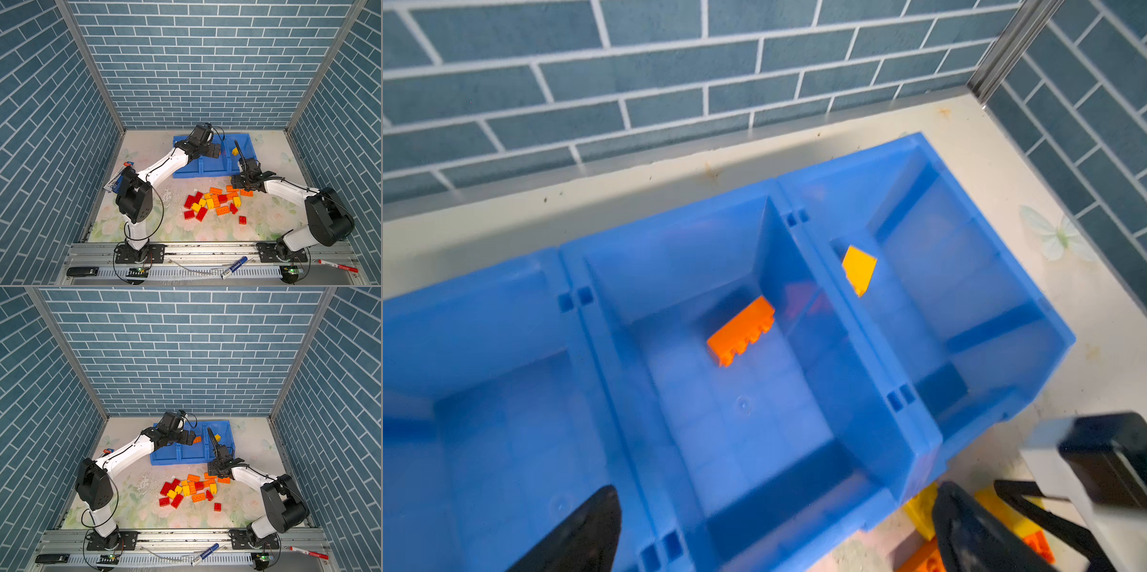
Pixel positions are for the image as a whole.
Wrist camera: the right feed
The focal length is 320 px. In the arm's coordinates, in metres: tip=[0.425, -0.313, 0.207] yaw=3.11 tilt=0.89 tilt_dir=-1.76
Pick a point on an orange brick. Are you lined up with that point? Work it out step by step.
Orange brick: at (740, 329)
Spot straight below the gripper: (734, 466)
Offset right in the image ~ -0.002 m
Offset up in the image ~ 0.101 m
Image right, in the arm's axes = (cos(yaw), sin(yaw)) = (cos(3.11), sin(3.11)) = (-1.000, 0.032)
Image up, in the arm's axes = (-sin(yaw), cos(yaw)) = (-0.032, -1.000)
Move = offset right * image right + offset up * image up = -0.002 * (-1.000, 0.032) + 0.101 * (-0.032, -1.000) = (-0.001, -0.101) m
Target = tip + move = (0.425, -0.313) + (-0.001, -0.101) = (0.424, -0.414) m
Length of the move = sqrt((-0.001)**2 + (-0.101)**2) = 0.101 m
Lined up (within 0.02 m)? 0.101 >= 0.02, so no
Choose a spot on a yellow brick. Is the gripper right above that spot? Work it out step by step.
Yellow brick: at (859, 270)
Spot straight below the gripper: (734, 466)
Offset right in the image ~ 0.117 m
Offset up in the image ~ 0.170 m
Image right, in the arm's axes = (cos(yaw), sin(yaw)) = (cos(3.11), sin(3.11)) = (-1.000, 0.032)
Image up, in the arm's axes = (-sin(yaw), cos(yaw)) = (-0.032, -1.000)
Move = offset right * image right + offset up * image up = 0.117 * (-1.000, 0.032) + 0.170 * (-0.032, -1.000) = (-0.122, -0.166) m
Target = tip + move = (0.425, -0.313) + (-0.122, -0.166) = (0.303, -0.479) m
Length of the move = sqrt((-0.122)**2 + (-0.166)**2) = 0.206 m
Lined up (within 0.02 m)? 0.206 >= 0.02, so no
